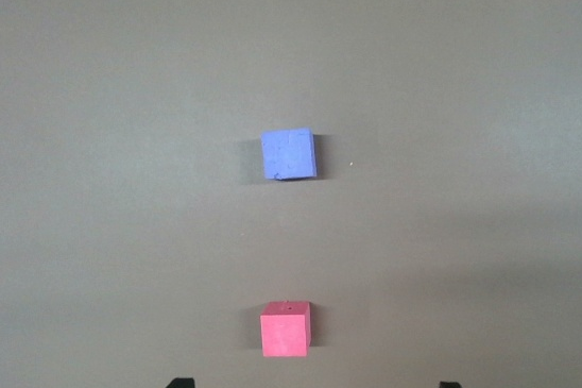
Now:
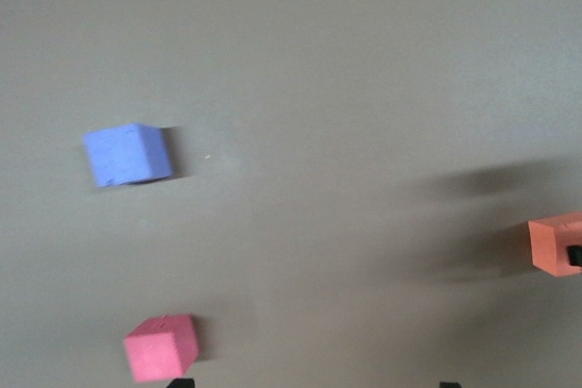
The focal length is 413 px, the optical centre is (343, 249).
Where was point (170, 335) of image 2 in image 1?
[303, 317]
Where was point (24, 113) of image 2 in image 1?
[198, 109]
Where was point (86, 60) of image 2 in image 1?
[260, 70]
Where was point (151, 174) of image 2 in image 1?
[312, 173]
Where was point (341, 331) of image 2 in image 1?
[444, 331]
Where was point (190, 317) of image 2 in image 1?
[309, 304]
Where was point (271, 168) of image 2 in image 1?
[404, 179]
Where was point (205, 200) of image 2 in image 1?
[342, 201]
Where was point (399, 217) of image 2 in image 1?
[510, 234]
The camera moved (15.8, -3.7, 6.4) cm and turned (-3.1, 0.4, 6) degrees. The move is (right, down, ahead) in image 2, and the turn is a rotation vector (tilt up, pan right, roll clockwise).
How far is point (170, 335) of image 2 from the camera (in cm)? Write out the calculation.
In image 1: (303, 317)
Lens distortion: small
Corrected for the turn = (303, 317) rotated by (3.1, -0.4, -6) degrees = (307, 298)
Parallax in x = 307 - 170 = 137 px
Pixels from centre = 307 - 343 = -36 px
Depth = (focal length · move right - pixels from centre · move ahead) / parallax = (413 · 15.8 - (-36) · 6.4) / 137 = (6525.4 - (-230.4)) / 137 = 6755.8 / 137 = 49.3 cm
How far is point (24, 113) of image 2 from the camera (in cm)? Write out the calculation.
In image 1: (198, 109)
Lens distortion: small
Corrected for the turn = (198, 109) rotated by (3.1, -0.4, -6) degrees = (177, 100)
Parallax in x = 177 - 24 = 153 px
Pixels from centre = 177 - 343 = -166 px
Depth = (focal length · move right - pixels from centre · move ahead) / parallax = (413 · 15.8 - (-166) · 6.4) / 153 = (6525.4 - (-1062.4)) / 153 = 7587.8 / 153 = 49.6 cm
